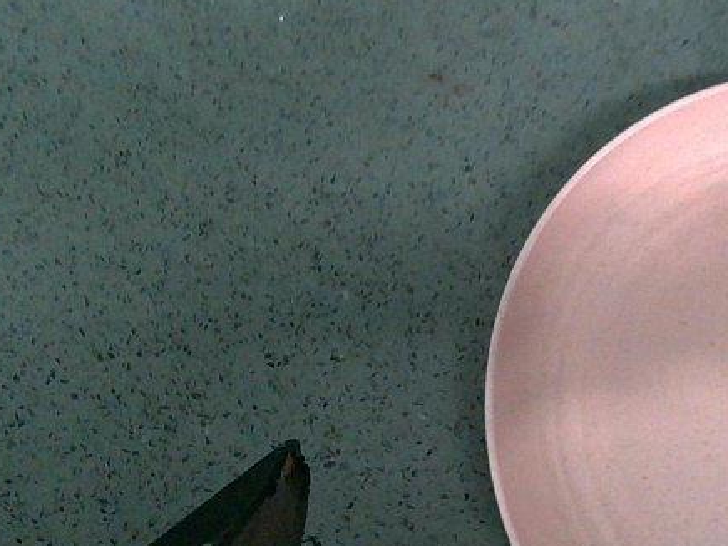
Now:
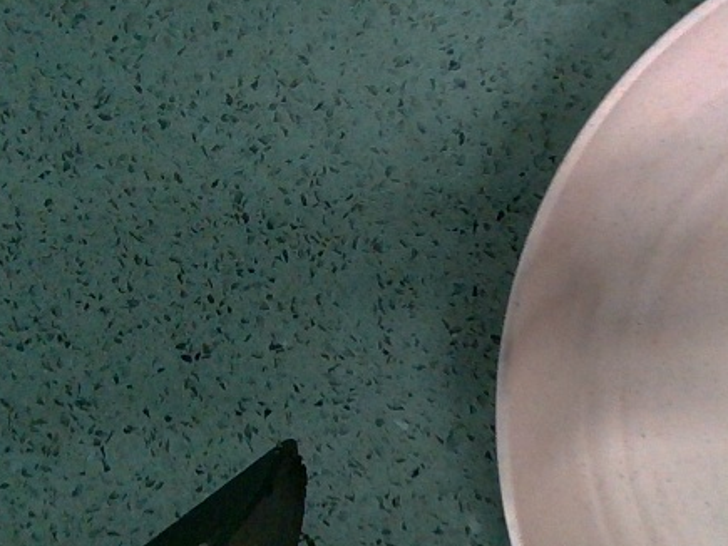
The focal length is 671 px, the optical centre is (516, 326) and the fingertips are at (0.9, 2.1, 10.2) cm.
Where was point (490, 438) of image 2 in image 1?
[483, 425]
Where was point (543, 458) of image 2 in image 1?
[520, 434]
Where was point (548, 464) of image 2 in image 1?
[524, 440]
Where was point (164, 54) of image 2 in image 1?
[273, 160]
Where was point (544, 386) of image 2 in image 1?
[521, 382]
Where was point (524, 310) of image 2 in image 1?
[507, 326]
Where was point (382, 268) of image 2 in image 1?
[412, 305]
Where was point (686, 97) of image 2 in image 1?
[625, 189]
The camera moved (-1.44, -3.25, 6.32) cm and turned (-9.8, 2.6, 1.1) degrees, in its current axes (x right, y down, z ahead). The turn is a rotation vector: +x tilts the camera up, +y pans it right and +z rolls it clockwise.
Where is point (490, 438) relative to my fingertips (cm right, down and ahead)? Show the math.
Same point in image 1: (483, 425)
Lens distortion: small
Without the rotation = (483, 425) rotated by (9.8, -2.6, -1.1) degrees = (454, 311)
Shift in y = 311 - 438 = -127 px
Pixels from centre = 311 - 326 = -15 px
Depth = (focal length × move down - pixels from centre × move ahead) / shift = (671 × (-3.25) - (-15) × 6.32) / (-127) = (-2180.75 - (-94.8)) / (-127) = -2085.95 / (-127) = 16.4 cm
Right of the camera = (x - centre x) × depth / focal length = (490 - 516) × 16.4 / 671 = -0.6 cm
Down from the camera = (y - centre y) × depth / focal length = (438 - 326) × 16.4 / 671 = 2.7 cm
Offset = (right, down, depth) - fingertips = (-0.6, 2.7, 16.4) - (0.9, 2.1, 10.2) = (-1.5, 0.6, 6.2) cm
Would the fingertips close on that exact spot? no
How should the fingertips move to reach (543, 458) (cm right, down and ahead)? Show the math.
Same point in image 1: (520, 434)
Lens distortion: small
Without the rotation = (520, 434) rotated by (9.8, -2.6, -1.1) degrees = (491, 319)
Shift in y = 319 - 458 = -139 px
Pixels from centre = 319 - 326 = -7 px
Depth = (focal length × move down - pixels from centre × move ahead) / shift = (671 × (-3.25) - (-7) × 6.32) / (-139) = (-2180.75 - (-44.24)) / (-139) = -2136.51 / (-139) = 15.4 cm
Right of the camera = (x - centre x) × depth / focal length = (543 - 516) × 15.4 / 671 = 0.6 cm
Down from the camera = (y - centre y) × depth / focal length = (458 - 326) × 15.4 / 671 = 3.0 cm
Offset = (right, down, depth) - fingertips = (0.6, 3.0, 15.4) - (0.9, 2.1, 10.2) = (-0.3, 0.9, 5.2) cm
Would the fingertips close on that exact spot? no
